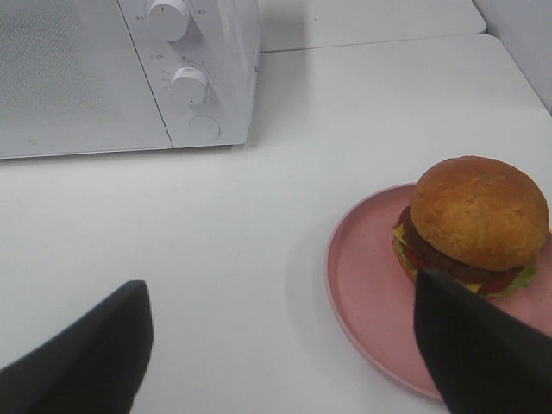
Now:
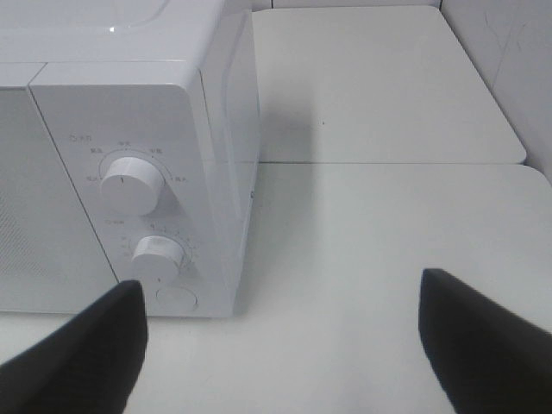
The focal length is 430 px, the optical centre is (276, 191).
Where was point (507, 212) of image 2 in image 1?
[467, 69]
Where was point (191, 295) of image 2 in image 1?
[215, 123]
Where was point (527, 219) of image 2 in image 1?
[483, 72]
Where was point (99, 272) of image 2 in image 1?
[147, 107]
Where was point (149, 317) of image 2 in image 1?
[185, 153]
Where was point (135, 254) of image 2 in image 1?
[173, 80]
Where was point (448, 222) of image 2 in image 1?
[417, 80]
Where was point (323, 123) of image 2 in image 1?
[314, 19]
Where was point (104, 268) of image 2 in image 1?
[151, 103]
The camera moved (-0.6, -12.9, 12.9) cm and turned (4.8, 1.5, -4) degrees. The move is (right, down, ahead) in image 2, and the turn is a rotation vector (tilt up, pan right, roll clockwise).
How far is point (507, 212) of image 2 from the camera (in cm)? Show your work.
In image 1: (467, 69)
Lens distortion: small
Without the rotation = (467, 69) rotated by (-4.8, -1.5, 4) degrees = (457, 121)
Disparity in y = 121 - 212 = -91 px
Pixels from centre = 121 - 191 = -70 px
Depth = (focal length * move down - pixels from centre * move ahead) / disparity = (430 * (-12.9) - (-70) * 12.9) / (-91) = (-5547 - (-903)) / (-91) = -4644 / (-91) = 51.0 cm
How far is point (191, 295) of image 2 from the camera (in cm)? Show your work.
In image 1: (215, 123)
Lens distortion: small
Without the rotation = (215, 123) rotated by (-4.8, -1.5, 4) degrees = (208, 155)
Disparity in y = 155 - 295 = -140 px
Pixels from centre = 155 - 191 = -36 px
Depth = (focal length * move down - pixels from centre * move ahead) / disparity = (430 * (-12.9) - (-36) * 12.9) / (-140) = (-5547 - (-464.4)) / (-140) = -5082.6 / (-140) = 36.3 cm
